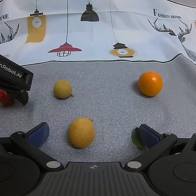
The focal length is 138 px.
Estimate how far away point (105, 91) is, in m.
0.203
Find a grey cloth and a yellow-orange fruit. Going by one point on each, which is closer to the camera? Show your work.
Grey cloth: pixel (114, 113), depth ≈ 17.0 cm
Yellow-orange fruit: pixel (81, 132), depth ≈ 12.5 cm
Compare the depths: 12.5 < 17.0
Answer: yellow-orange fruit
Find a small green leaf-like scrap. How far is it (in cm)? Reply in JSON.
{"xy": [135, 139], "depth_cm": 13.9}
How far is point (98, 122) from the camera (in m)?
0.158
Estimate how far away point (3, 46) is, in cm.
33.0
